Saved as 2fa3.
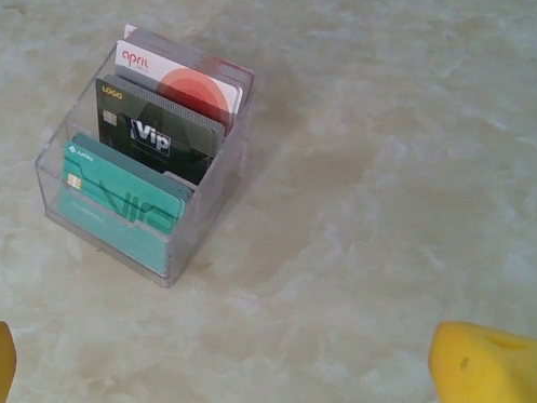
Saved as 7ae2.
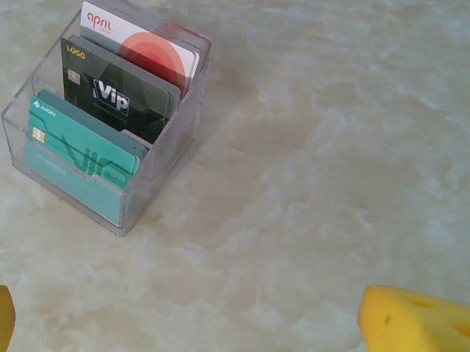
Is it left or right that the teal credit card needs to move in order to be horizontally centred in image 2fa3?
Right
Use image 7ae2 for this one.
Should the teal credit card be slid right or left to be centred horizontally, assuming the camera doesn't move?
Right
